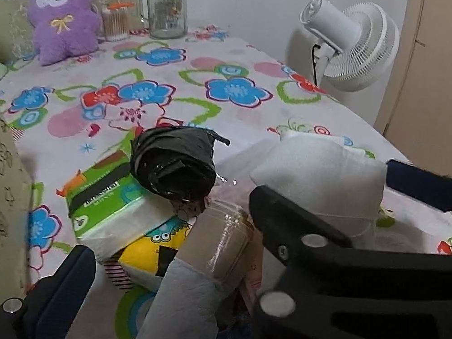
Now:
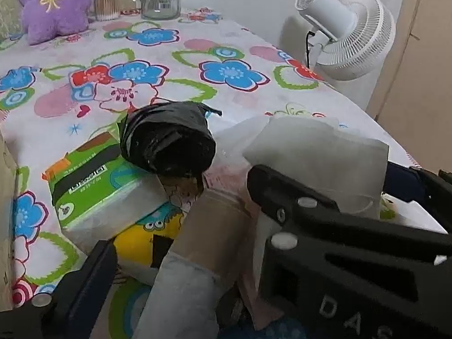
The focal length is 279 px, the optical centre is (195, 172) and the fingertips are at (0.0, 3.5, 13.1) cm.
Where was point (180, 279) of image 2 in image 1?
[183, 285]
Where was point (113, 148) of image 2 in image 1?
[124, 166]
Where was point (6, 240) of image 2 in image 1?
[22, 249]
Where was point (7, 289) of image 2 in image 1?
[22, 293]
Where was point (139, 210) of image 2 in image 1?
[147, 223]
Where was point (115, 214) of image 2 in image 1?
[125, 226]
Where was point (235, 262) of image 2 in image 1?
[237, 268]
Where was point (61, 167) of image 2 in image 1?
[77, 183]
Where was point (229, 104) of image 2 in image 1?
[232, 120]
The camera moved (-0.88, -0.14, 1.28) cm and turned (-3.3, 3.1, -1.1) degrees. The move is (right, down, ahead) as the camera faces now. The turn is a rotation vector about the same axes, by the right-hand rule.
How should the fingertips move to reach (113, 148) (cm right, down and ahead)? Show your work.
Same point in image 1: (124, 166)
Lens distortion: small
Without the rotation = (124, 166) rotated by (3.3, -3.1, 1.1) degrees = (108, 148)
Parallax in x = 108 − 113 = -5 px, too small to triangulate
Depth ≈ 15.4 cm
Right of the camera ≈ -4.7 cm
Down from the camera ≈ -1.4 cm
From the fingertips = (right, down, depth) − fingertips = (-4.7, -1.4, 15.4) − (0.0, 3.5, 13.1) = (-4.7, -4.9, 2.3) cm
Between the fingers? no
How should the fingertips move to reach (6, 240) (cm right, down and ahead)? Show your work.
Same point in image 1: (22, 249)
Lens distortion: too large to triangulate
Depth ≈ 13.7 cm
Right of the camera ≈ -11.5 cm
Down from the camera ≈ 4.1 cm
From the fingertips = (right, down, depth) − fingertips = (-11.5, 4.1, 13.7) − (0.0, 3.5, 13.1) = (-11.5, 0.6, 0.6) cm
Between the fingers? no
